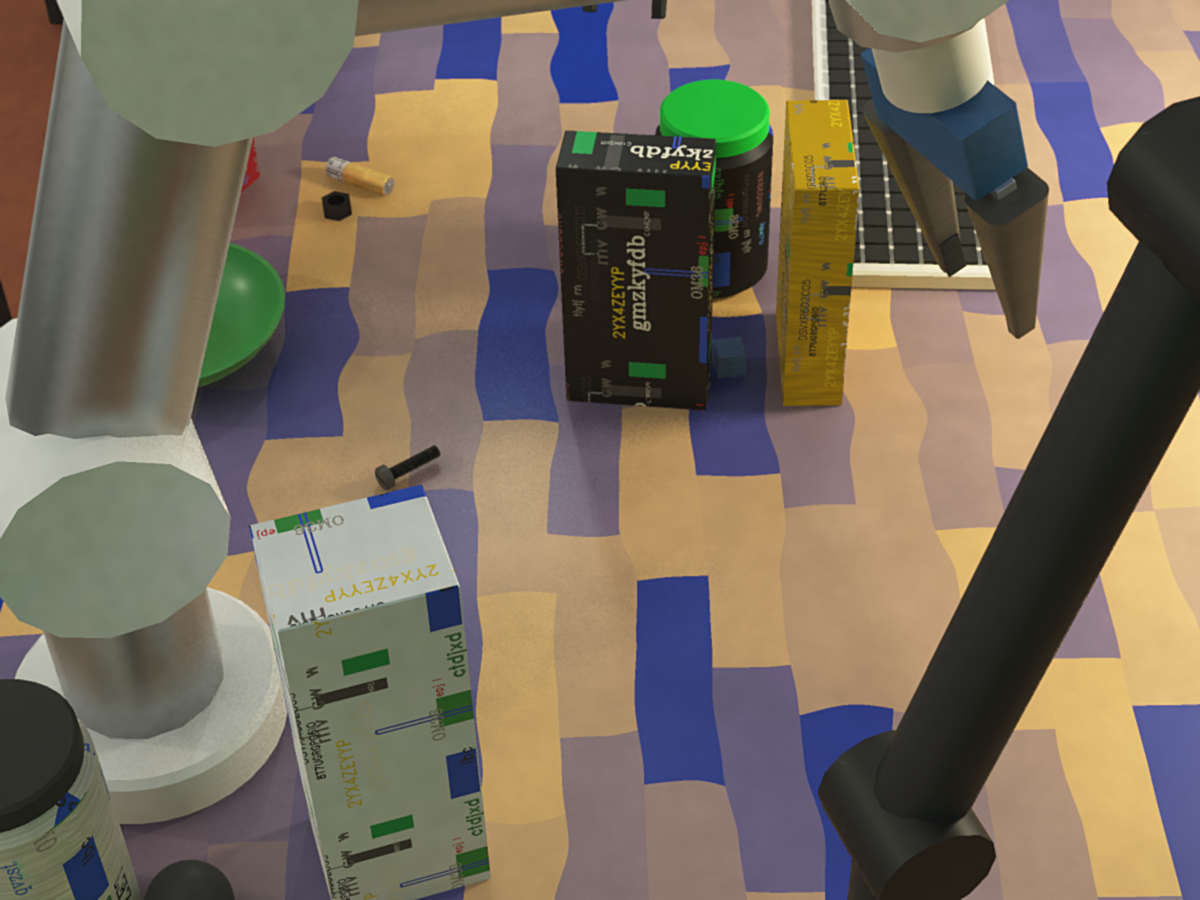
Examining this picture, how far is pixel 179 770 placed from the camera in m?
0.99

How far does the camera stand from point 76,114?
0.79 meters

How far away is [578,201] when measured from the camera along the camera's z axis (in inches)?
44.24

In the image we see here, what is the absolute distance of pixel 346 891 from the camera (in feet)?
3.11

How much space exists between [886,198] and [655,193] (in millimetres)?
291

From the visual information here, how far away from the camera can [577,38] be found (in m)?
1.53

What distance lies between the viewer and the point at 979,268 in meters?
1.29

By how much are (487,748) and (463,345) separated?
1.066 feet

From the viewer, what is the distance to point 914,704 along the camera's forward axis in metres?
0.78

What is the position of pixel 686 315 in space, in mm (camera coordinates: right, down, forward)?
(51, -79, 1171)

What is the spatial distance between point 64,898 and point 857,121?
0.81 m

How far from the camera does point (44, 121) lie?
2956 mm

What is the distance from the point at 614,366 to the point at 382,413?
147mm

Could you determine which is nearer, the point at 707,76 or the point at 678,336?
the point at 678,336

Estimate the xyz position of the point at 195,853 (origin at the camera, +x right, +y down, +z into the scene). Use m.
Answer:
(-0.202, 0.202, 0.994)

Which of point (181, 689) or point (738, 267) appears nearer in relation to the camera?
point (181, 689)

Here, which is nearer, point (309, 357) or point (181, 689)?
point (181, 689)
